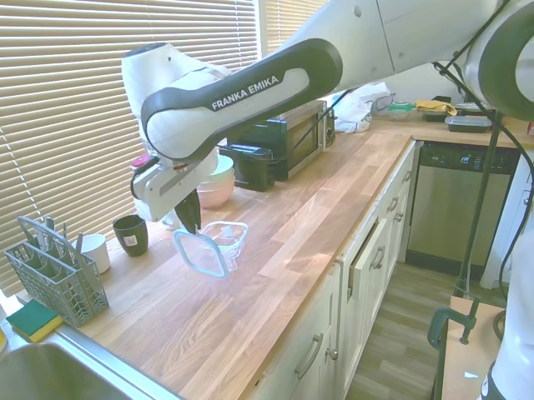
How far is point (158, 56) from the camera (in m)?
0.454
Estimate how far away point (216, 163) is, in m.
0.668
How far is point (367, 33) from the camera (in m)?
0.337
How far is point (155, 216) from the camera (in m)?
0.545
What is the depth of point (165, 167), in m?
0.547
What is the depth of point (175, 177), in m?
0.572
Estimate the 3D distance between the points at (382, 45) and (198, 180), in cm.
39.9
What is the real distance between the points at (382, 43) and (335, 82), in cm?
5.9
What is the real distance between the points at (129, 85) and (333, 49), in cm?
29.5
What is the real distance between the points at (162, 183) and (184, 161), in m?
0.143
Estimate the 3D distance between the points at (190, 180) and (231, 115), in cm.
25.8
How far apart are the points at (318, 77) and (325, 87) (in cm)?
1.4
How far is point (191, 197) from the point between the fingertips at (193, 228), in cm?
8.0
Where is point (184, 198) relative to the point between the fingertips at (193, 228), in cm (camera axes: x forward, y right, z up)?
-6.6, -0.2, 6.2
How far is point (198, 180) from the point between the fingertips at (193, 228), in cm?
11.3
